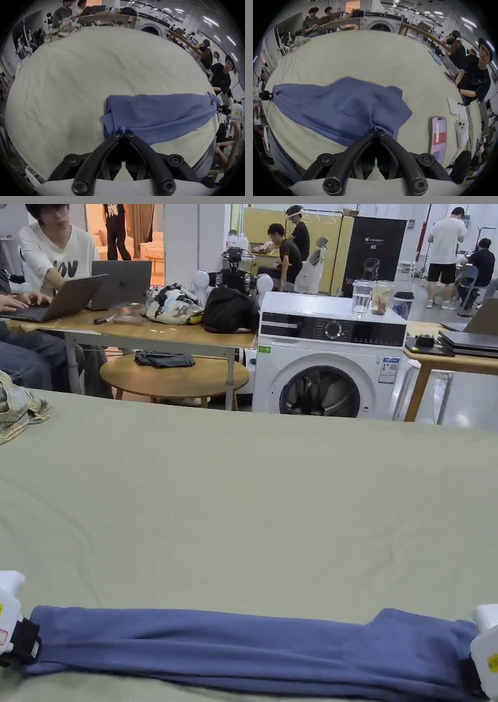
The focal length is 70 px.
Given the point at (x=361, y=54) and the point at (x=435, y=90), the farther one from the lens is the point at (x=361, y=54).
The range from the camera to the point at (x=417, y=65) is 0.278 meters.
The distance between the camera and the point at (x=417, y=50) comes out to 0.386 meters.
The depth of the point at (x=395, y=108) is 0.138 meters.
